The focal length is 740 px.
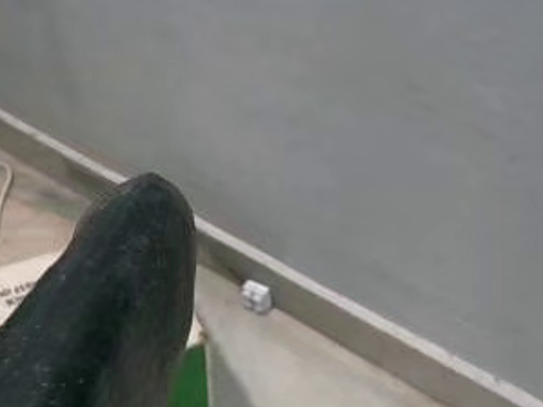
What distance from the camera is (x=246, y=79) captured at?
79.5cm

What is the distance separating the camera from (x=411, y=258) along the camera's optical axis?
0.795 metres

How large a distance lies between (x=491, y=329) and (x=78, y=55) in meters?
0.607

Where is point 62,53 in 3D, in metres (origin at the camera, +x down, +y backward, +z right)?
(-0.194, -0.978, -0.267)

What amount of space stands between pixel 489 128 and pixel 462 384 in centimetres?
36.1

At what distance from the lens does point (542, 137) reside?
59.8 cm

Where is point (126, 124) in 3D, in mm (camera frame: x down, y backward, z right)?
(-104, -990, -189)

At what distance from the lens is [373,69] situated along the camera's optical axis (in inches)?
26.53

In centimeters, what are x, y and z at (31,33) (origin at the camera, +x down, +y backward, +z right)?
(-22.3, -99.8, -31.2)

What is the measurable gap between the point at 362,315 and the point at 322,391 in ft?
0.365

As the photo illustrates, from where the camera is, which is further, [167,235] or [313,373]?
[313,373]

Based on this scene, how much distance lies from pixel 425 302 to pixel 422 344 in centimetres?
6.9

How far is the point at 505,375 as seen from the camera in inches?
32.08

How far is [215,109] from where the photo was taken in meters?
0.856

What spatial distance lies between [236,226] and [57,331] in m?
0.906

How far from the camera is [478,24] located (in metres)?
0.576

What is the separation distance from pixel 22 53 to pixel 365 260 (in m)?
0.560

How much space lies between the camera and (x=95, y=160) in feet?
3.622

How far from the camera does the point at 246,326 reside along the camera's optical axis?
0.989 m

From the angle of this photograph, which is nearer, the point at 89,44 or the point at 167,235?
the point at 167,235
